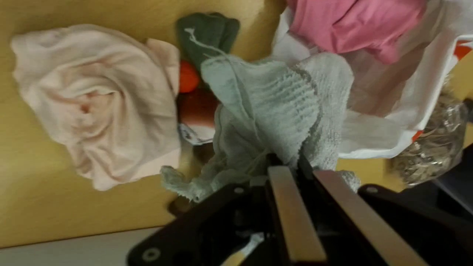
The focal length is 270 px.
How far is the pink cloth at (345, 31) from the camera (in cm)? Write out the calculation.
Physical span: about 17.2 cm
Edges: (292, 31), (405, 31)
Apparent span = 405 - 292 = 113 px
Depth = focal length * physical span / apparent span = 270 * 17.2 / 113 = 41.1 cm
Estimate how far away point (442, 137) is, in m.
0.637
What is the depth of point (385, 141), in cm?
38.9
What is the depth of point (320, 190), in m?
0.127
